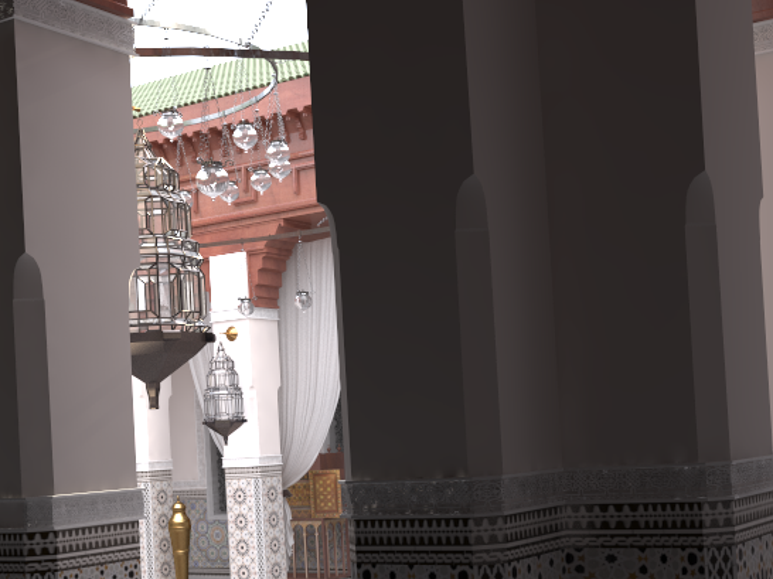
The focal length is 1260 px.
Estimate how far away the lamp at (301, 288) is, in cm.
566.5
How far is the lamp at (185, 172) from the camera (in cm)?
505.4
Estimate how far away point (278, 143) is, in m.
4.26
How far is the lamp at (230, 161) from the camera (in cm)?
491.9
